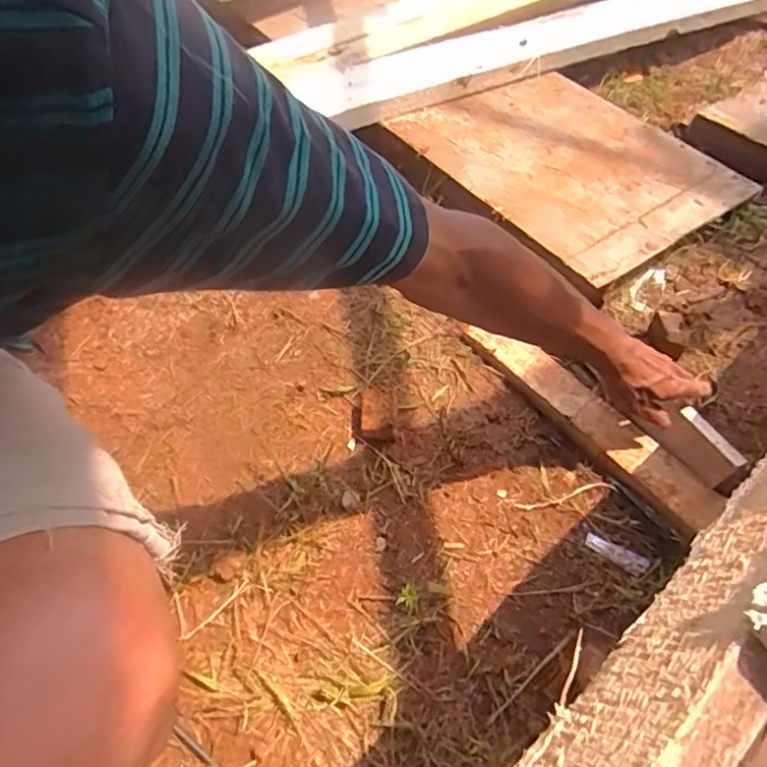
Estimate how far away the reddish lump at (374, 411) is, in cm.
67.8
